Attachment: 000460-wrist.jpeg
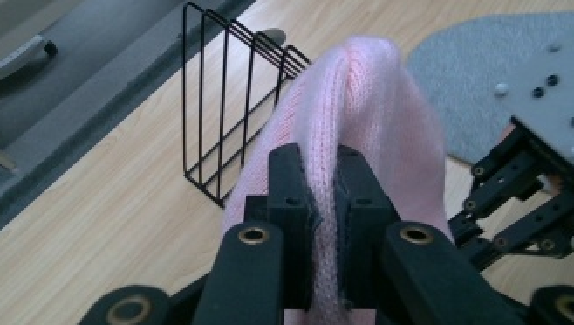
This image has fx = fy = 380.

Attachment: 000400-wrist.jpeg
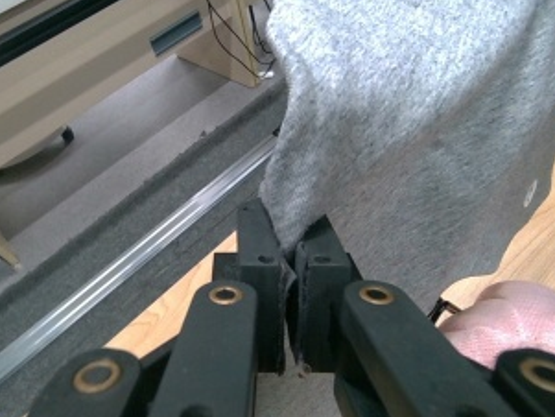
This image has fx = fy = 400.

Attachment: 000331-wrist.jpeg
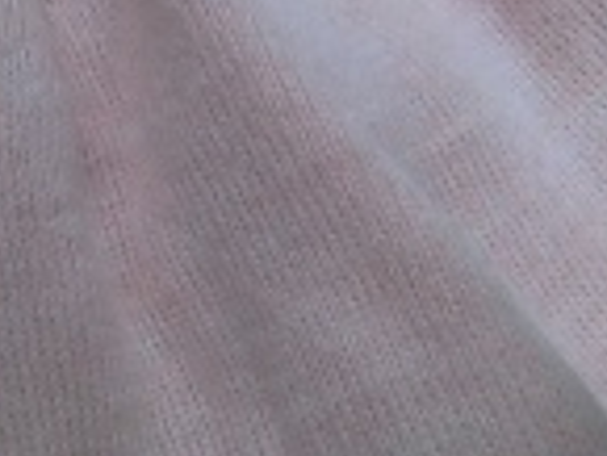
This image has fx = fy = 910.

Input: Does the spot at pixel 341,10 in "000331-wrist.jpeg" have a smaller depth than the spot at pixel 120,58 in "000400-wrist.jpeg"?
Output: yes
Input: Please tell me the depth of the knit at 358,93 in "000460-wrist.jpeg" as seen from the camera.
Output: 4.5 inches
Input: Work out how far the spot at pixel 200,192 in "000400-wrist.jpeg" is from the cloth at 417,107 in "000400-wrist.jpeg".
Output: 50.0 inches
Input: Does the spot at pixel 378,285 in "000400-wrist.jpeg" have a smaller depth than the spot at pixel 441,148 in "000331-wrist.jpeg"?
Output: yes
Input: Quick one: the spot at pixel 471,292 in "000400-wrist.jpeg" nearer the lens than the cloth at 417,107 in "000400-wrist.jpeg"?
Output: no
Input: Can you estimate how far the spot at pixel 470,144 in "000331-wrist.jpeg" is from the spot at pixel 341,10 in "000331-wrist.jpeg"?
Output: 1.3 inches
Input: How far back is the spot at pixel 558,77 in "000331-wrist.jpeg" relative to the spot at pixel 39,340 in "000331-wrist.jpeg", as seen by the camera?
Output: 2.0 inches
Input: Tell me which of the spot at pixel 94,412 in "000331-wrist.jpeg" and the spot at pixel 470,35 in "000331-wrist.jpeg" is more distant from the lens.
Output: the spot at pixel 470,35 in "000331-wrist.jpeg"
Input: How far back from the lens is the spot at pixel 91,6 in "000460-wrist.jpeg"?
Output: 72.0 inches
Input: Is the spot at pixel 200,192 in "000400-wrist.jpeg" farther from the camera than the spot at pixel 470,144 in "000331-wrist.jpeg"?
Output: yes
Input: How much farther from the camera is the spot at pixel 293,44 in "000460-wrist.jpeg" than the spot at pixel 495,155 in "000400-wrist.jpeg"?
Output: 14.7 inches
